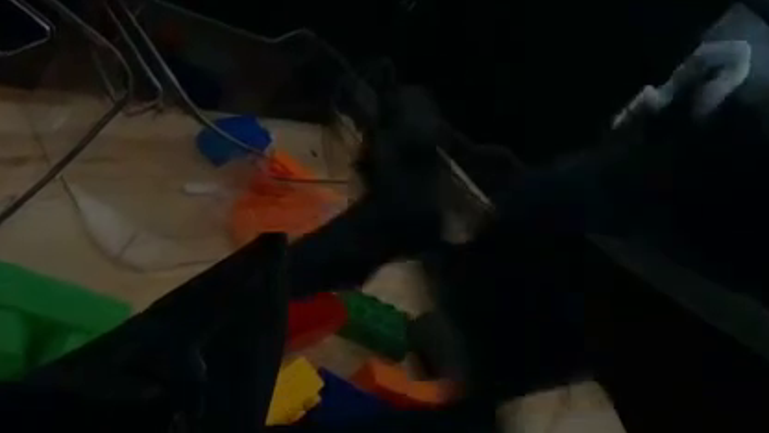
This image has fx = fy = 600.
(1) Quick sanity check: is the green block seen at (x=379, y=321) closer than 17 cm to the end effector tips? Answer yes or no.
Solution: No
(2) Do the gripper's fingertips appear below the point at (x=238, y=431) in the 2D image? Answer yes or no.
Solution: No
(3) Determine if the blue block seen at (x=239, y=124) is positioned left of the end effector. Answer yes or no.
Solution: Yes
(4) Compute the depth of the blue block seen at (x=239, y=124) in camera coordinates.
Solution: 51.5 cm
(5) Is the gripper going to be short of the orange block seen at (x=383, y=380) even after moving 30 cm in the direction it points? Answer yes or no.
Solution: No
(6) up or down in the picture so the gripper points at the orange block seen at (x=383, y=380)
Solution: Down
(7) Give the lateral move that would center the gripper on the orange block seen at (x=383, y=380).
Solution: Left: 0.9 cm
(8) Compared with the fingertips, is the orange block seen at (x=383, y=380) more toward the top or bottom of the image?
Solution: Bottom
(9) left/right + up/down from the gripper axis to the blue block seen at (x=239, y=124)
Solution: Left: 13.4 cm / down: 9.4 cm
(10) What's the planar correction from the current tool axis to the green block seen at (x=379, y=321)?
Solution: Left: 1.2 cm / down: 20.5 cm
